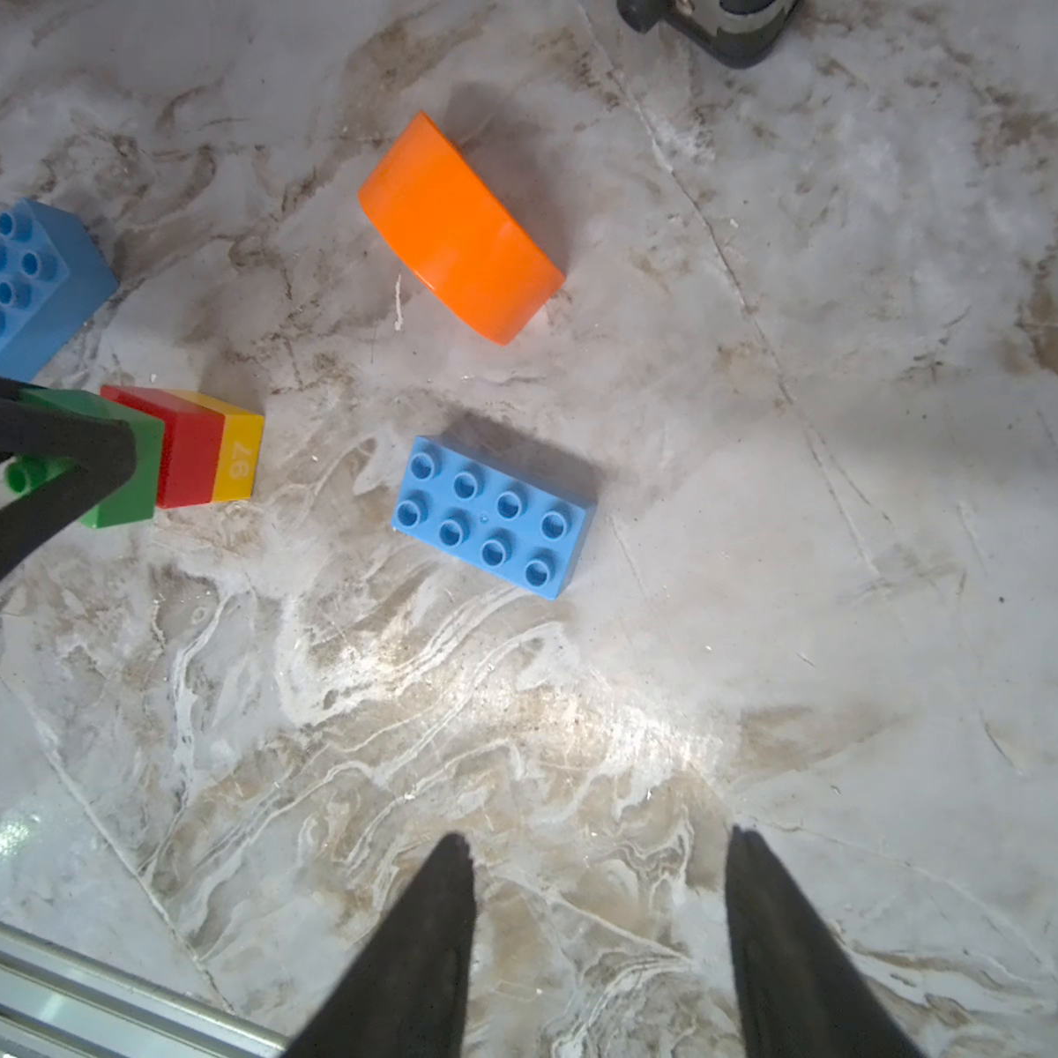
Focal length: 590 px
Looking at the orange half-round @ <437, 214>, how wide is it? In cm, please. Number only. 3.1
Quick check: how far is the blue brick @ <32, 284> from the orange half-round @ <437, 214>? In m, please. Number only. 0.173
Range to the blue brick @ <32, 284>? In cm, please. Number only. 22.2
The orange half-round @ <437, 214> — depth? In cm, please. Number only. 17.2
